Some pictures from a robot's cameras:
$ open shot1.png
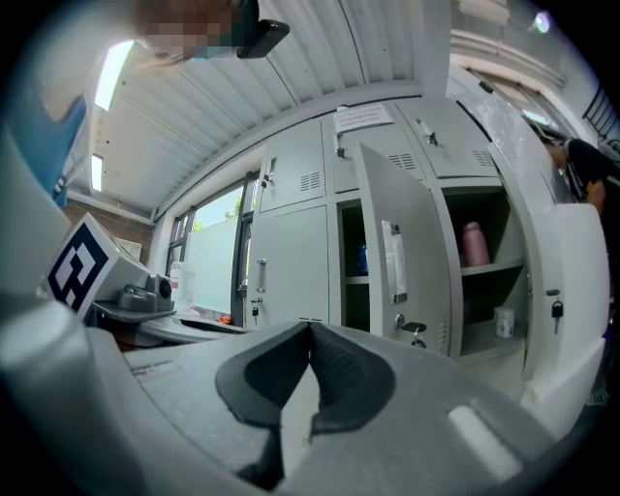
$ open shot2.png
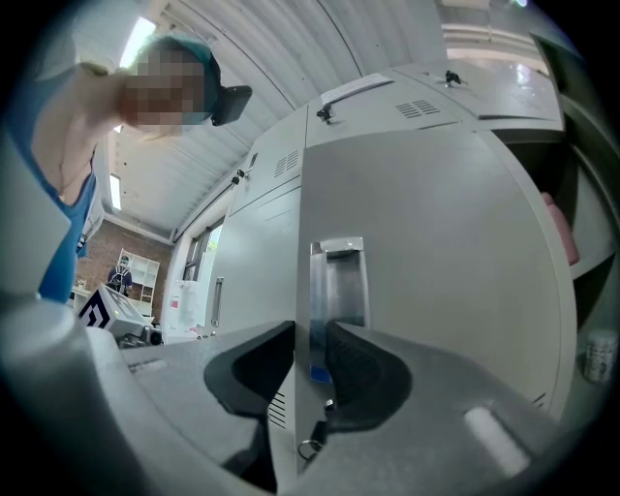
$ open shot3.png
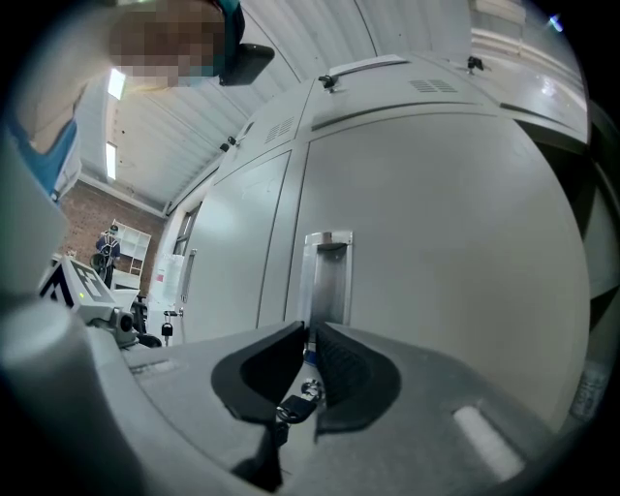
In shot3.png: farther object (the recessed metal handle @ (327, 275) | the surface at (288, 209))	The surface at (288, 209)
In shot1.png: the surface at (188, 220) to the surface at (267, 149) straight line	297.7 cm
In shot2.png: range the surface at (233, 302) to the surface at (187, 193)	309.3 cm
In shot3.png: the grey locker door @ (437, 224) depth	8.5 cm
